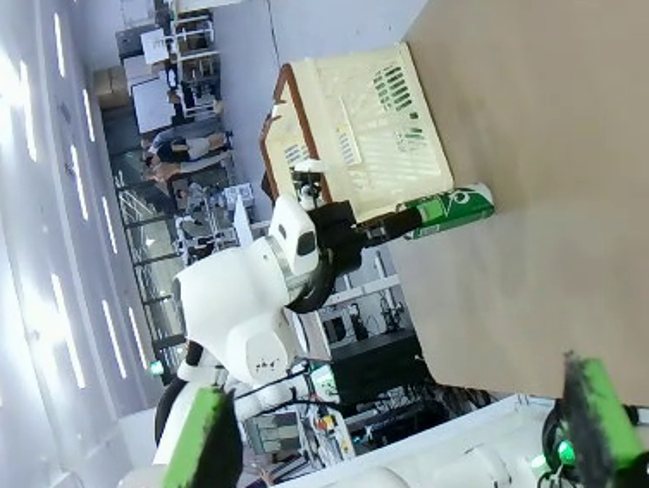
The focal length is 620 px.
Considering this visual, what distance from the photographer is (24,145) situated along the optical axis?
4.797 m

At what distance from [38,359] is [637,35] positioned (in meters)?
4.376

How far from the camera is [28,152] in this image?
15.937ft

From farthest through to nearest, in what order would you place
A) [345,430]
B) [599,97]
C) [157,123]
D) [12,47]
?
[157,123], [12,47], [345,430], [599,97]

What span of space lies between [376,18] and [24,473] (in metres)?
3.208

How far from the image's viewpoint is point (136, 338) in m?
5.604

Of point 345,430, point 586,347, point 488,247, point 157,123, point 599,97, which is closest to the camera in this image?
point 599,97

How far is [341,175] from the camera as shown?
893 millimetres

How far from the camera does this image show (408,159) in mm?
928

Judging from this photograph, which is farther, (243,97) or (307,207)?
(243,97)

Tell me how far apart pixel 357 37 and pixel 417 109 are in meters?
2.586

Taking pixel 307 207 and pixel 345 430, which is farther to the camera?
pixel 345 430

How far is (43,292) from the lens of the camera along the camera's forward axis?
4.566 metres

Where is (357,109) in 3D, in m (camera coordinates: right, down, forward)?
(0.047, -0.200, 0.918)

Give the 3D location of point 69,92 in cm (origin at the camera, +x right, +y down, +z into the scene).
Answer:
(-239.3, -136.0, 536.5)

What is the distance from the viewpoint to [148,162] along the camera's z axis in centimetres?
553.8

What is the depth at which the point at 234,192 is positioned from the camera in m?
5.679

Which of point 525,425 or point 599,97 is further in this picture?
point 525,425

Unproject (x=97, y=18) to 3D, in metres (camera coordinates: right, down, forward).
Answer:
(-2.198, -2.078, 5.389)

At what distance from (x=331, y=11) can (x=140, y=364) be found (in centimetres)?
366.3

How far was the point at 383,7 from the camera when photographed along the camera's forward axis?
292.8 centimetres

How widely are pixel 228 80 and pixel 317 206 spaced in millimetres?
5489

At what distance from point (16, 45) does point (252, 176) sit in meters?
2.477
